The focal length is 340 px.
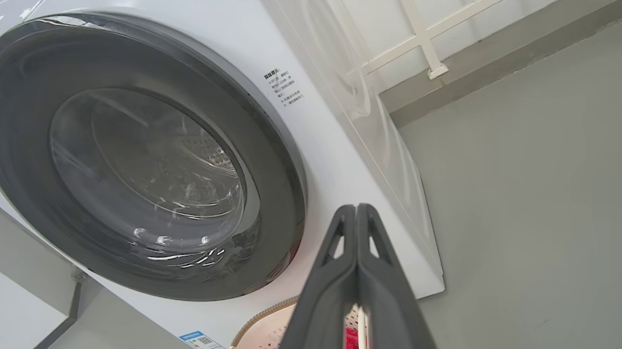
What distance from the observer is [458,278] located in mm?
623

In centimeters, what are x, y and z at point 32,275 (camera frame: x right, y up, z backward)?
(-137.6, -50.0, -173.1)

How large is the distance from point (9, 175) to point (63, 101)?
169mm

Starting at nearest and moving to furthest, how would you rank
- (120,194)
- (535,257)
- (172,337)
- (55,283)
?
1. (535,257)
2. (120,194)
3. (172,337)
4. (55,283)

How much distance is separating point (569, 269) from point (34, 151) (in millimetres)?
862

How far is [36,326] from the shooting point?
1601mm

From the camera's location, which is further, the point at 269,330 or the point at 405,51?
the point at 405,51

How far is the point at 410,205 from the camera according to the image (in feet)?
2.017

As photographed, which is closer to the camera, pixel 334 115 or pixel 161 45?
pixel 161 45

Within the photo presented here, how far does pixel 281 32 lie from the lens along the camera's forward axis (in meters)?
0.400

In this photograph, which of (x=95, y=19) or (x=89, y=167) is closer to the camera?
(x=95, y=19)

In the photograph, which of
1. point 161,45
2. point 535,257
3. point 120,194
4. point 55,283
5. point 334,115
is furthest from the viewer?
point 55,283

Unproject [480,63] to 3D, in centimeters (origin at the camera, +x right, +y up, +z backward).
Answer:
(59.9, 39.6, -114.4)

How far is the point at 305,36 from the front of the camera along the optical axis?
1.583 ft

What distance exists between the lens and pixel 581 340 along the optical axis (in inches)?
16.60

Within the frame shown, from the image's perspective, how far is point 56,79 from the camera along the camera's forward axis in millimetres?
451

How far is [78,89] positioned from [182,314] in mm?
492

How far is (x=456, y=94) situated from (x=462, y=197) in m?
0.552

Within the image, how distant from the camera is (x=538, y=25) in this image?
111.1cm

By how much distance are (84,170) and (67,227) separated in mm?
105

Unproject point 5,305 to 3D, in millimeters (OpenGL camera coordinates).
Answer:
(-1330, -574, -1514)

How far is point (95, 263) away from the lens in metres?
0.628

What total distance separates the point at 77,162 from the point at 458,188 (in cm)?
79.6
